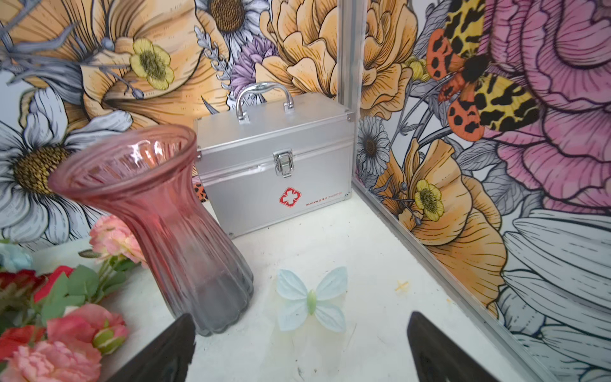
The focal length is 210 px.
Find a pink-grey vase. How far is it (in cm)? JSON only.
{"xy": [185, 251], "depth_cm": 19.9}
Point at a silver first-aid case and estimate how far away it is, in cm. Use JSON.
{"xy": [274, 171], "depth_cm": 34.5}
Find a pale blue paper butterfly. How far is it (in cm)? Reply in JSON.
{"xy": [311, 301], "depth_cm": 28.9}
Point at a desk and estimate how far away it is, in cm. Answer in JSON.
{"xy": [363, 251], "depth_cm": 34.2}
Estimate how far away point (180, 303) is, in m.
0.225
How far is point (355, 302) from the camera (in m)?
0.283
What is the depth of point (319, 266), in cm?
33.0
